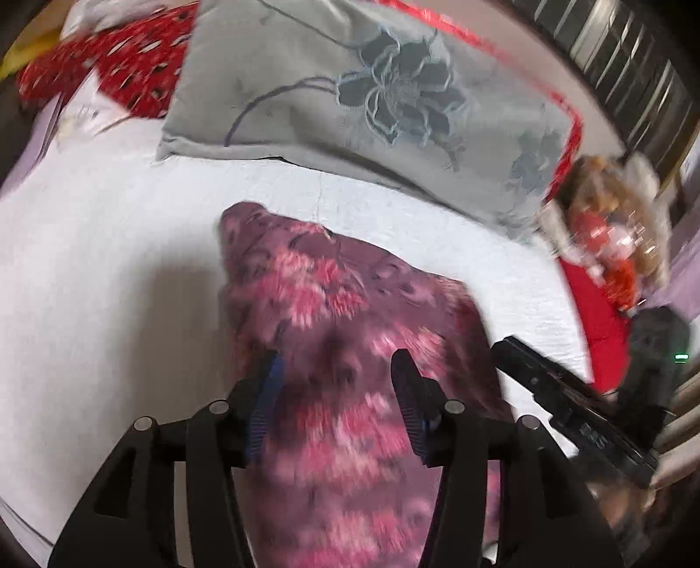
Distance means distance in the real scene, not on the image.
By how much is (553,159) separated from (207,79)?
0.492 meters

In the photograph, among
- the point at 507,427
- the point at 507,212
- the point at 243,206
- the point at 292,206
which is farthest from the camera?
the point at 507,212

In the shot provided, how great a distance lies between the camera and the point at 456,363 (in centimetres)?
18.9

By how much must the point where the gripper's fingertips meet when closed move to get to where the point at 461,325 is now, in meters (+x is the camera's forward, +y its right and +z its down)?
(0.084, 0.104, -0.001)

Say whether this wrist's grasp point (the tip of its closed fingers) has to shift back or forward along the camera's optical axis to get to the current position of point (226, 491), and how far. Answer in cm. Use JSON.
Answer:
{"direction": "back", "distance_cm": 8.5}

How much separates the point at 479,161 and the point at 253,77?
29.9 centimetres

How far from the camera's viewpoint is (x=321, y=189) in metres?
0.307

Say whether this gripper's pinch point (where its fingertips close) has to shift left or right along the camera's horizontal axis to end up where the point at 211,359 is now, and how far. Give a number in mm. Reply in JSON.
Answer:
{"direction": "left", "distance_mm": 101}

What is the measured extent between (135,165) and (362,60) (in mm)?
321

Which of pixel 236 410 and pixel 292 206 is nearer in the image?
pixel 236 410

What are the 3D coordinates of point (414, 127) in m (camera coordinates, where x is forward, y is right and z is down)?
(0.276, 0.089, -0.191)

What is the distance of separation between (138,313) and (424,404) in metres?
0.229

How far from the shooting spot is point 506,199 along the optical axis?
13.32 inches

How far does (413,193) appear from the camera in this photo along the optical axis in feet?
1.121

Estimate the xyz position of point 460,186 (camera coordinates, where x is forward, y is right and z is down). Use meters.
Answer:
(0.329, 0.166, -0.137)

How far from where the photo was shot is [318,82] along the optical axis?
0.236 m

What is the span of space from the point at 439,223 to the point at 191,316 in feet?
1.003

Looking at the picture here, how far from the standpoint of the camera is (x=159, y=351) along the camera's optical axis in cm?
17.7

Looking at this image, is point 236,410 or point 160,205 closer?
point 236,410

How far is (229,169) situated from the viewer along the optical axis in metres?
0.291

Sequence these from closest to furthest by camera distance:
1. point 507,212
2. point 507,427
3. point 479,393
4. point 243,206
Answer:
1. point 507,427
2. point 479,393
3. point 243,206
4. point 507,212

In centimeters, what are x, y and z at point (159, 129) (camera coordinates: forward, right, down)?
(31.2, -29.8, -25.6)

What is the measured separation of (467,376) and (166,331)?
0.245m

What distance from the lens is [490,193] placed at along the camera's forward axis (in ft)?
1.095

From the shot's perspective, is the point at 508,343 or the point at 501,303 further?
the point at 501,303

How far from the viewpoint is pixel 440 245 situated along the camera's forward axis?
0.313 metres

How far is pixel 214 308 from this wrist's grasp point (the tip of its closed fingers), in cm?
13.2
